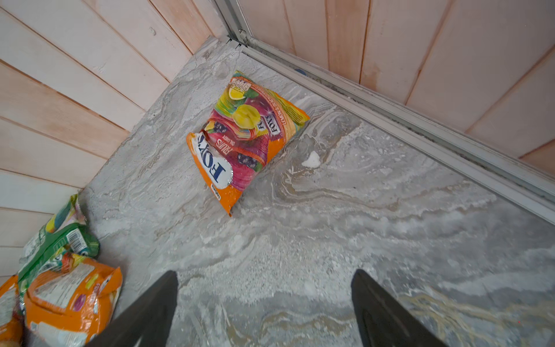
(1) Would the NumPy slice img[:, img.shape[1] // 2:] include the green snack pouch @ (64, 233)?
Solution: no
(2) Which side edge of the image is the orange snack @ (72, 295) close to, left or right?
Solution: left
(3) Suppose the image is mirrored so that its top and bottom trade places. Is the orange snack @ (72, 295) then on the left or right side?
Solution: left
